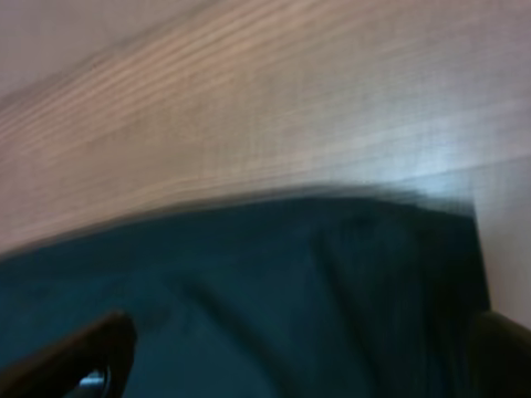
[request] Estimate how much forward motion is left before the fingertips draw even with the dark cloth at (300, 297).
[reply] 11.6 centimeters
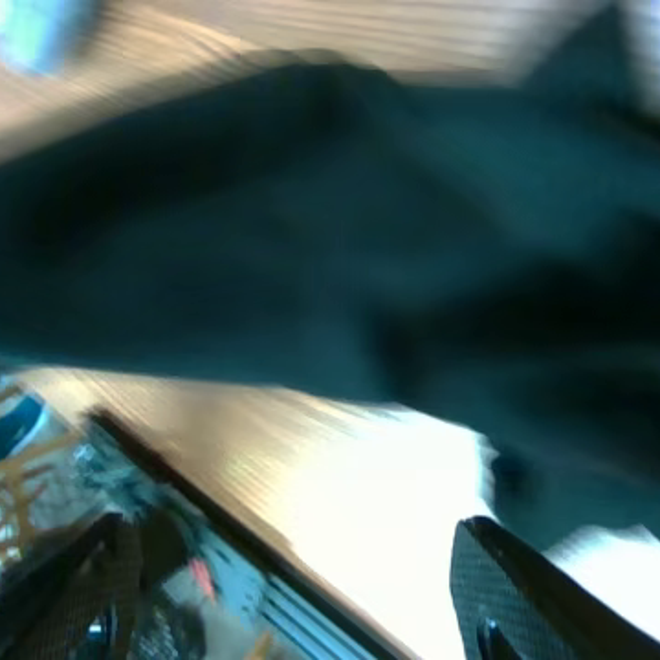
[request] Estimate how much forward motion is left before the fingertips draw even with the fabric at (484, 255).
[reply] 18.7 centimeters
